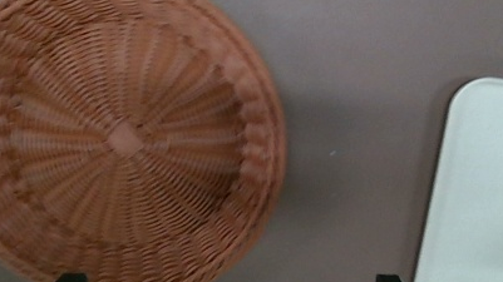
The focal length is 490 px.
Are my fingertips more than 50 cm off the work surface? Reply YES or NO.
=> NO.
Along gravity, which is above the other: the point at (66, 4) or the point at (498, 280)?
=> The point at (66, 4).
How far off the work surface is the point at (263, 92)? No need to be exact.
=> Approx. 6 cm.
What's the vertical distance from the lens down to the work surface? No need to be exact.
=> Approx. 46 cm.
